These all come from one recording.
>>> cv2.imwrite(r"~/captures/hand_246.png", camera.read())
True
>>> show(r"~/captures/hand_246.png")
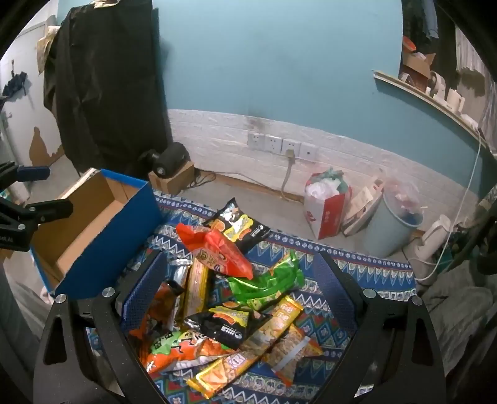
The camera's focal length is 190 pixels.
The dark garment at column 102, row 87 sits 54.9 centimeters from the camera.
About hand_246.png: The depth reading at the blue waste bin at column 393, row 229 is 59.0 centimeters.
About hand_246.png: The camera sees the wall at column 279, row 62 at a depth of 60.8 centimeters.
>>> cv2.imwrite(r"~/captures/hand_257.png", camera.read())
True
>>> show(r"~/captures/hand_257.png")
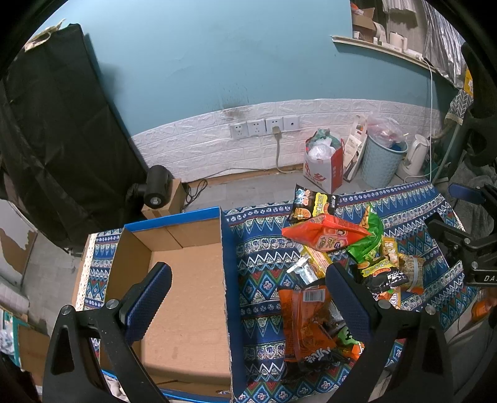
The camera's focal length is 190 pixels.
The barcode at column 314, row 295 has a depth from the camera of 24.6 centimeters.
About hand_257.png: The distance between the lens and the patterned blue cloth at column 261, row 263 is 34.4 centimeters.
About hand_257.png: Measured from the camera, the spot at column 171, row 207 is 89.2 centimeters away.
